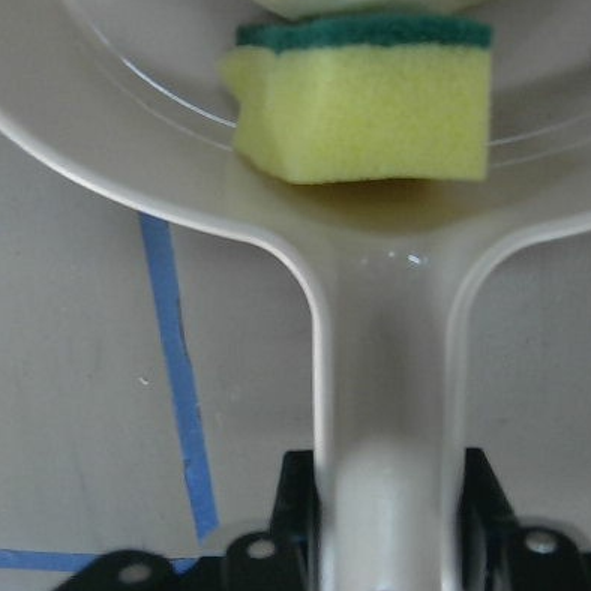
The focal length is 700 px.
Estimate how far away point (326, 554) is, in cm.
15.1
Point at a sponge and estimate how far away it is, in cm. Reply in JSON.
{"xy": [360, 114], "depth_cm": 15.4}
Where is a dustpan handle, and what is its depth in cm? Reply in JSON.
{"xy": [383, 480], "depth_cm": 15.1}
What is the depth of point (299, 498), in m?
0.131
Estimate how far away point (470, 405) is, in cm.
24.8
